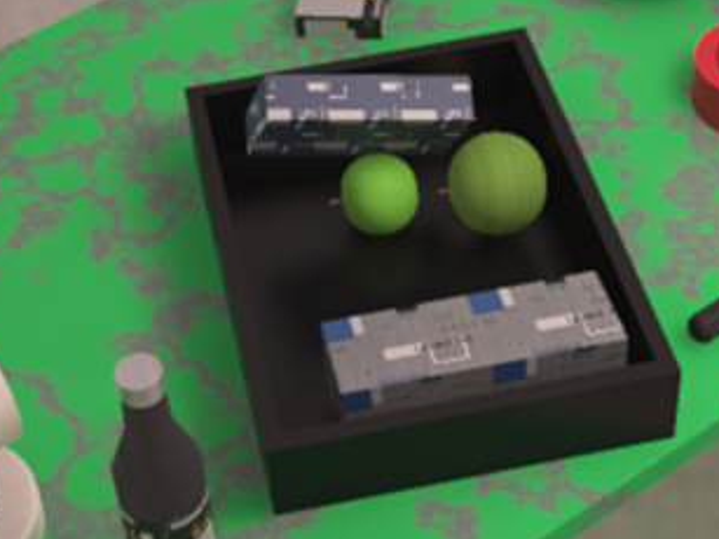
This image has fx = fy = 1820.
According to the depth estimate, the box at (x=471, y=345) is 4.3 feet from the camera.
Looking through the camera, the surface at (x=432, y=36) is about 5.5 feet away.
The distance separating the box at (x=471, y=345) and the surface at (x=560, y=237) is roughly 0.7 feet.
